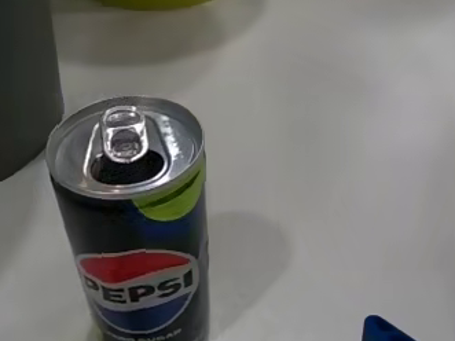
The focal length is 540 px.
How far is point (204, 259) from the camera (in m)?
0.199
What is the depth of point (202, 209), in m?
0.184
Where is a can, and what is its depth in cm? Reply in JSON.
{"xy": [129, 195], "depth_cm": 16.0}
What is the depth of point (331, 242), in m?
0.271
